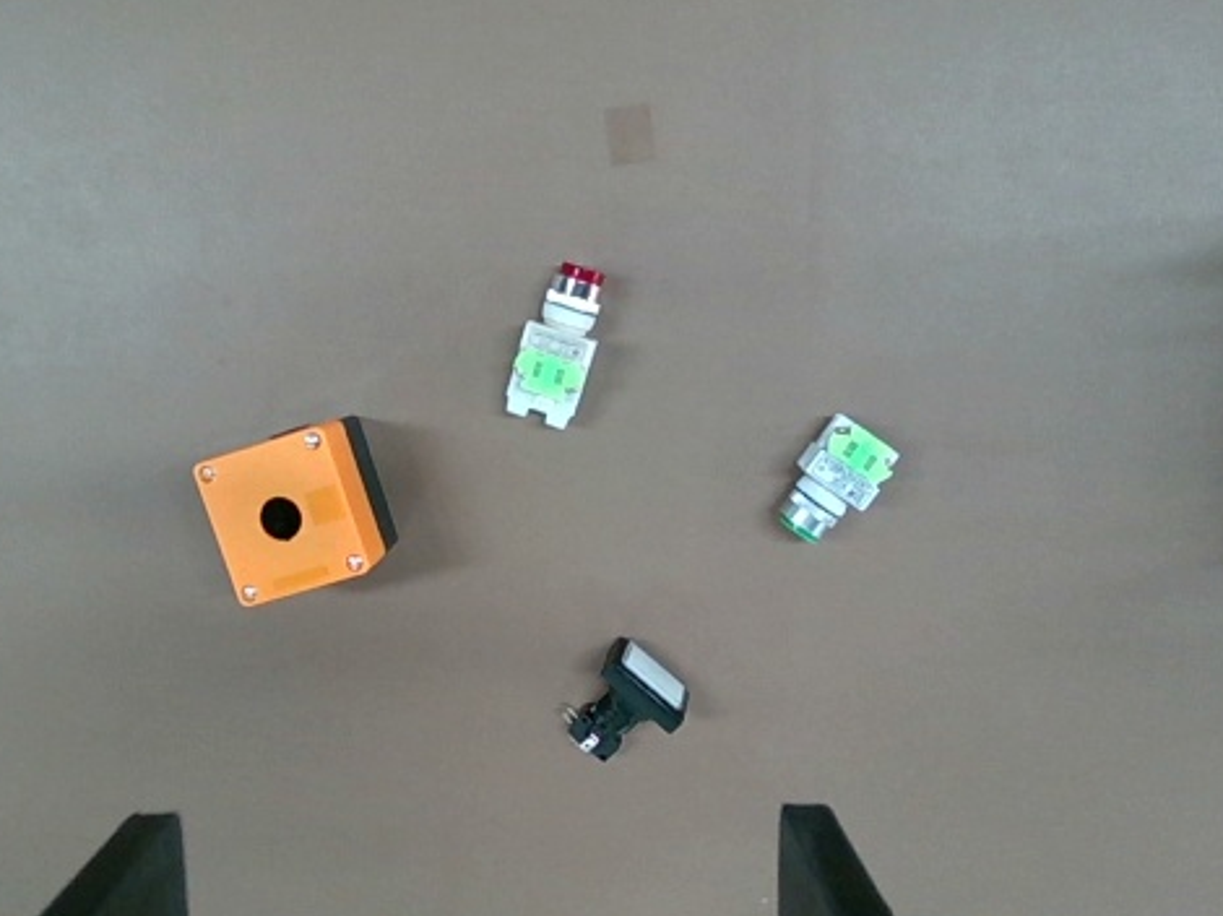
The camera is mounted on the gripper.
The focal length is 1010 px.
(1) Is the orange box near <297, 506>'s width under 13 cm?
Solution: Yes.
